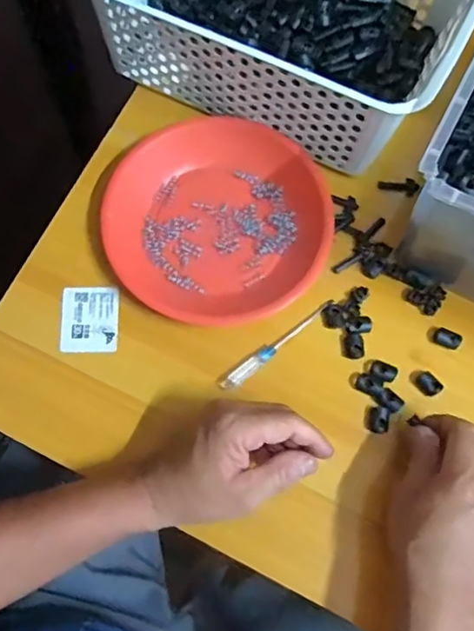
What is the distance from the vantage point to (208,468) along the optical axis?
1.228 feet

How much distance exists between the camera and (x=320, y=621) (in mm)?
522

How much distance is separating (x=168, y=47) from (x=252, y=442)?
33.2 centimetres

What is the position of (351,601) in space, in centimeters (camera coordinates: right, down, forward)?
(8.3, 21.2, 41.2)

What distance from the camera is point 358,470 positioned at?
1.488 ft

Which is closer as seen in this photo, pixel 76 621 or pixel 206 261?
pixel 76 621

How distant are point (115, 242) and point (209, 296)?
9.5cm

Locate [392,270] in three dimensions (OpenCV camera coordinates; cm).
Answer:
(13.4, -3.8, 51.0)

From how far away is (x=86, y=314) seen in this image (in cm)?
47.7

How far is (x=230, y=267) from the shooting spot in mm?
498

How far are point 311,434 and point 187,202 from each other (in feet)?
0.795

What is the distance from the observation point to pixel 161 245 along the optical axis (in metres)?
0.496

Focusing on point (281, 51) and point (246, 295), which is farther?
point (281, 51)

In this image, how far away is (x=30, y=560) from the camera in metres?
0.374

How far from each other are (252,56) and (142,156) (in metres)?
0.130

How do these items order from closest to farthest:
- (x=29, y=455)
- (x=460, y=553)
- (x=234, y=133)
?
(x=460, y=553) → (x=29, y=455) → (x=234, y=133)

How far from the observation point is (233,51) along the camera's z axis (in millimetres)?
452

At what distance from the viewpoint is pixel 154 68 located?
1.711ft

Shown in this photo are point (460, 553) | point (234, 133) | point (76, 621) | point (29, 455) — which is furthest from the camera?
point (234, 133)

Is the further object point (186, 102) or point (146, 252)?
point (186, 102)

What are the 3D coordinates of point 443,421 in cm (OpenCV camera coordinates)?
(15.2, 8.0, 43.1)

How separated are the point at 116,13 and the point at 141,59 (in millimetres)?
53

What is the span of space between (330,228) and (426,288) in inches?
3.94
